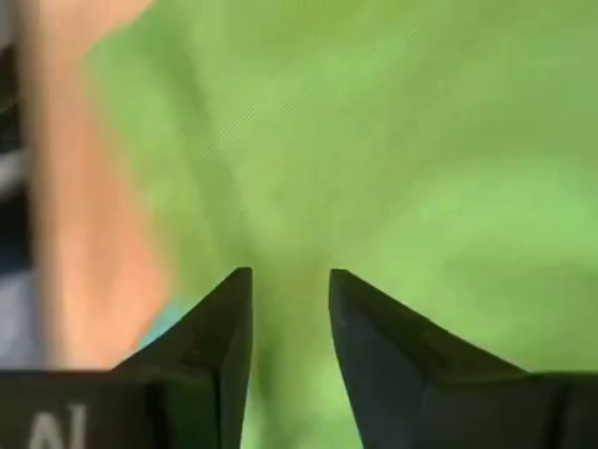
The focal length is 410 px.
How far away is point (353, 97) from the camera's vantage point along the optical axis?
0.198 m

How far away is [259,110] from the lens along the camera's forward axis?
0.732 ft

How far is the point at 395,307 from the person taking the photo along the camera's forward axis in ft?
0.281

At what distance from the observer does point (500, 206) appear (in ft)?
0.572

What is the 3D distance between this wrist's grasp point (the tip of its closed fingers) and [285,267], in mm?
118

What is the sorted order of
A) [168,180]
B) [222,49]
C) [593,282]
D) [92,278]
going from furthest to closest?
[92,278] → [168,180] → [222,49] → [593,282]

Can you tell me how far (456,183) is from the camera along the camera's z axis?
0.181 meters

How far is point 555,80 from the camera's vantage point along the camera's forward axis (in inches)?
6.35

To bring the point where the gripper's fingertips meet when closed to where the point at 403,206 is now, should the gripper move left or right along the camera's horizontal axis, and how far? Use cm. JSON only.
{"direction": "right", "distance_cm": 4.8}

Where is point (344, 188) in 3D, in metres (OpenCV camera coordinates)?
(0.022, -0.018, 0.205)

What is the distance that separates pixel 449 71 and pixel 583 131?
0.054 metres

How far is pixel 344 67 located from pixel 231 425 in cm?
17.0

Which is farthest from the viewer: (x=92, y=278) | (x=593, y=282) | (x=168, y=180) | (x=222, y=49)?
(x=92, y=278)

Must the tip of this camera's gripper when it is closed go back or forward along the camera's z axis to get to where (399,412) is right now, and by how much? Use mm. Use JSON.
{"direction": "back", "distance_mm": 40}

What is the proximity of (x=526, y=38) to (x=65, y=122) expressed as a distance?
31.4cm

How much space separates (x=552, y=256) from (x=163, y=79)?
230mm

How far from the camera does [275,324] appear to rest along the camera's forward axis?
0.235 meters

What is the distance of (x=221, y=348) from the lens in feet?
0.214

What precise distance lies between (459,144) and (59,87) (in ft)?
0.994

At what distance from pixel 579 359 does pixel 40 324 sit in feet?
1.358

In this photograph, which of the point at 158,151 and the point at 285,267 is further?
the point at 158,151

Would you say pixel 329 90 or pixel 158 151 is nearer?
pixel 329 90

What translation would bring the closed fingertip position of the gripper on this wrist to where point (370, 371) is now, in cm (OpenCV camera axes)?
(1.5, 1.0, -2.8)

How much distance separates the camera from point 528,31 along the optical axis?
0.535ft

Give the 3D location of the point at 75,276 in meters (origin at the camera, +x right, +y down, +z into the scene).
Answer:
(-0.192, 0.044, 0.331)

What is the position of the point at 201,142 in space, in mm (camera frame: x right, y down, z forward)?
(-61, -50, 247)

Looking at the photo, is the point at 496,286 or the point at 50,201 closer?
the point at 496,286
